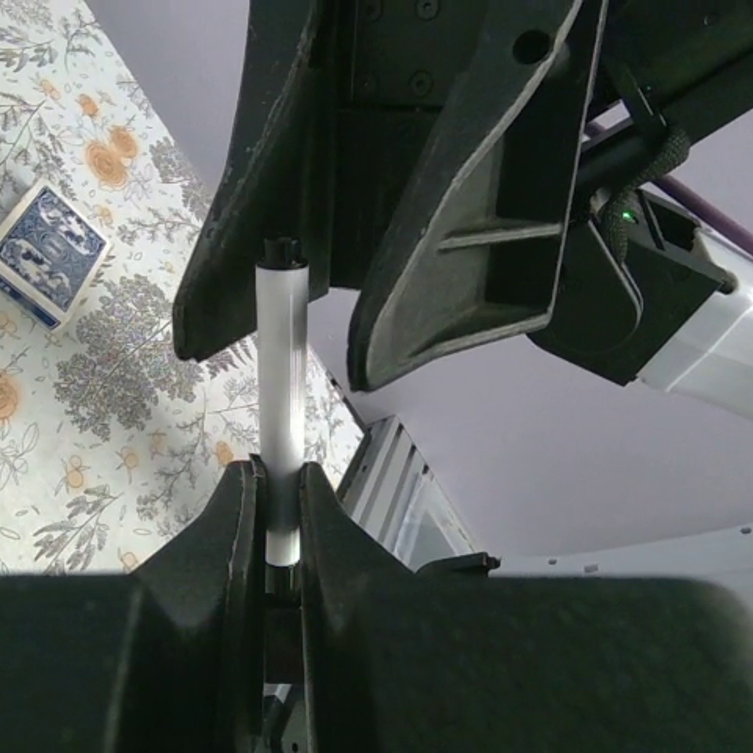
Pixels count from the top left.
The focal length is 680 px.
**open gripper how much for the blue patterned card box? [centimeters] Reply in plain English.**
6.4 cm, roughly.

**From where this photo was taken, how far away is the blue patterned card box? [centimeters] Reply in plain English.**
The camera is 42.9 cm from the blue patterned card box.

